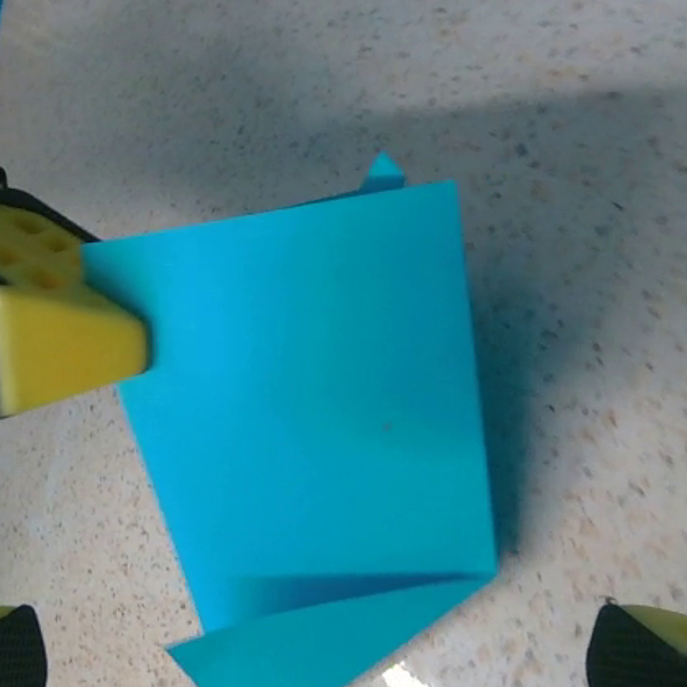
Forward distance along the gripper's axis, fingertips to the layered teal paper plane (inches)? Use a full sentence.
The forward offset of the layered teal paper plane from the gripper's fingertips along the approach axis is 3.0 in.
